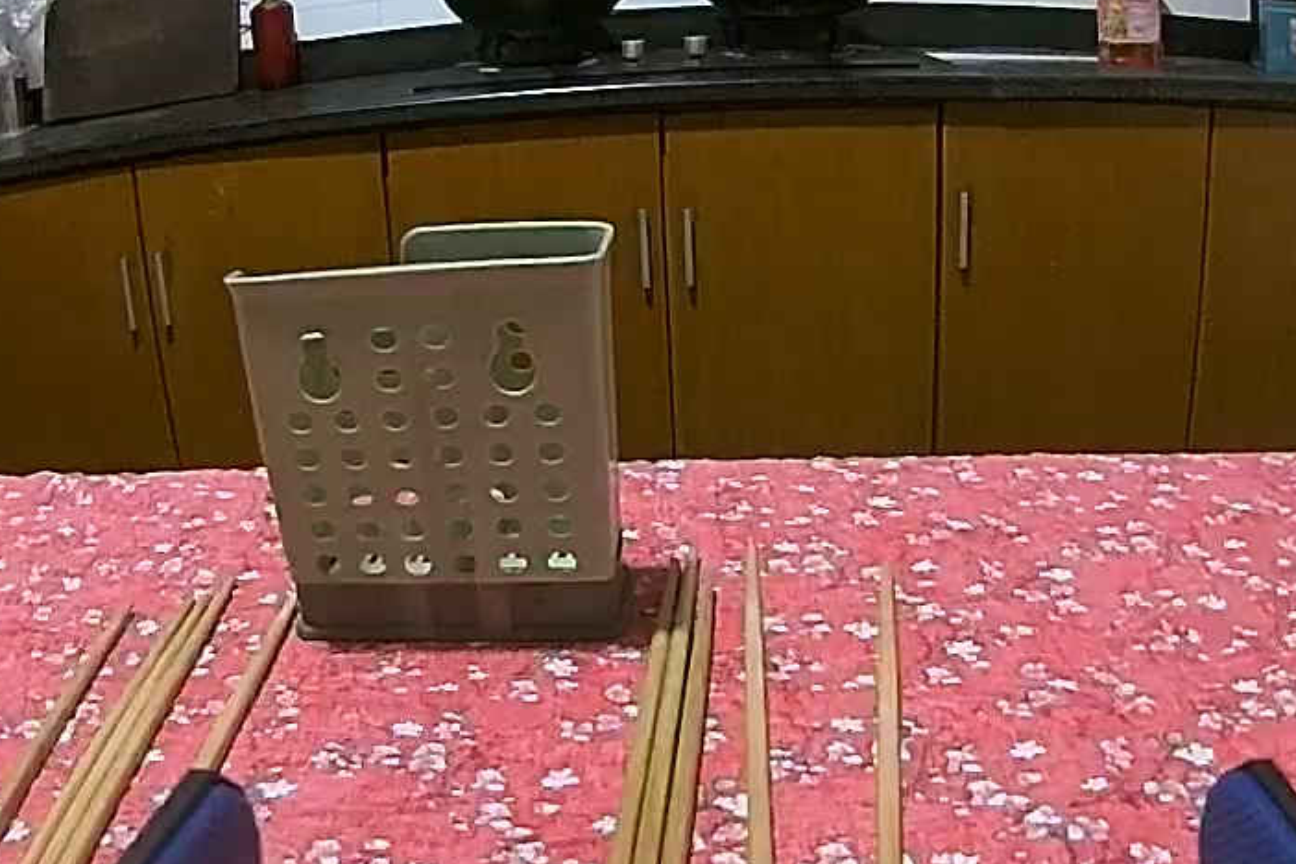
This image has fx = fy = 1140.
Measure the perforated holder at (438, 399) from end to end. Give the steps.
Physical size ≈ 15.7 cm
Edges: (420, 228), (431, 640)
Size in the image = √((431 - 420)² + (640 - 228)²) = 412 px
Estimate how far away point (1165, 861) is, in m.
0.290
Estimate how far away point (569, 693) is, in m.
0.381
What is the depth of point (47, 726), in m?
0.345
